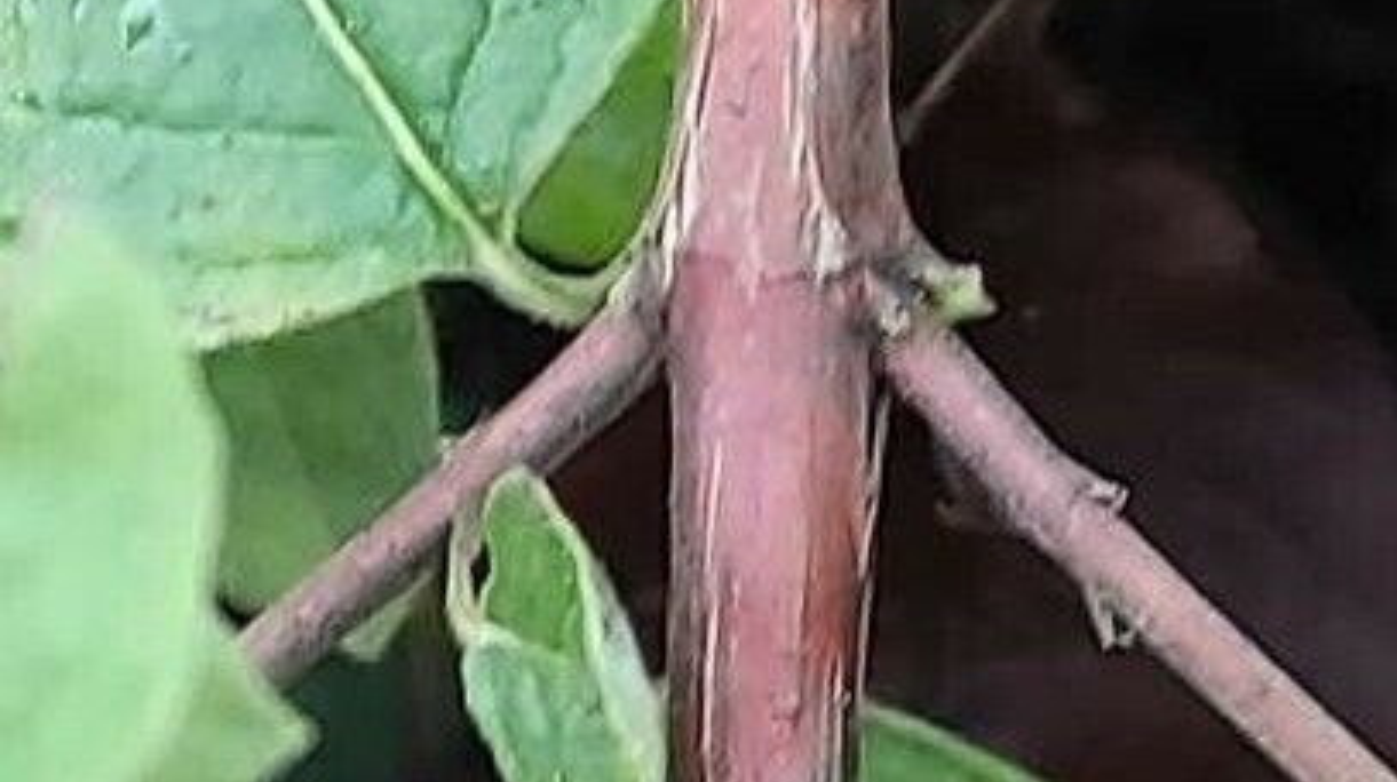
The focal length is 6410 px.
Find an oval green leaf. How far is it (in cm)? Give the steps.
Location: (320, 444)
Edge pixels: (252, 608), (386, 300)
Apparent size = √((386 − 252)² + (608 − 300)²) = 336 px
True size ≈ 1.5 cm
Distance from the camera = focal length × true size ÷ apparent size = 6410 × 1.5 ÷ 336 = 28.6 cm
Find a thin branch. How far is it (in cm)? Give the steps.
Location: (461, 485)
Edge pixels: (259, 667), (653, 320)
Apparent size = √((653 − 259)² + (667 − 320)²) = 525 px
True size ≈ 2.1 cm
Distance from the camera = focal length × true size ÷ apparent size = 6410 × 2.1 ÷ 525 = 25.6 cm
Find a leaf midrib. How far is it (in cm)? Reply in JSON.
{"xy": [351, 53], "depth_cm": 27.4}
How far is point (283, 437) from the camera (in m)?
0.289
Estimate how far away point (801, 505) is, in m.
0.251
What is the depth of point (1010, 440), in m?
0.256
